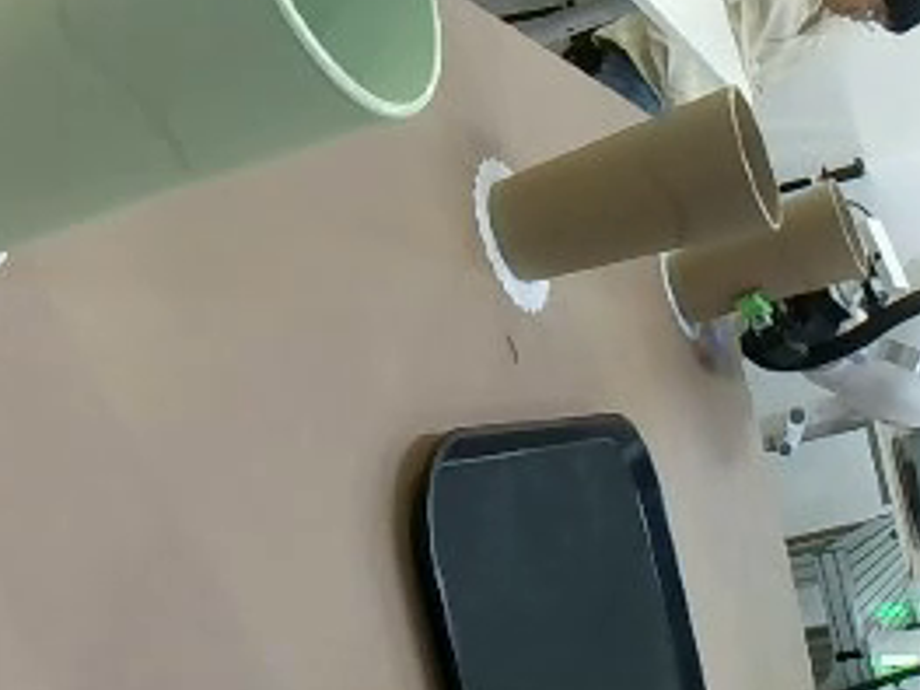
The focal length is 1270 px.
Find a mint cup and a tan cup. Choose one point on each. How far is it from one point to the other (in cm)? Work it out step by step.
Mint cup: pixel (232, 12), depth ≈ 24.2 cm
Tan cup: pixel (676, 180), depth ≈ 70.0 cm
Gap across the image ≈ 17.5 cm
Depth gap = 70.0 - 24.2 = 45.8 cm
Total distance = √(gap across the image² + depth gap²) = √(17.5² + 45.8²) = 49.0 cm
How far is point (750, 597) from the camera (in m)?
1.10
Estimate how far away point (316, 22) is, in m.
0.31
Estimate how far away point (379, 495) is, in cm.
55.5
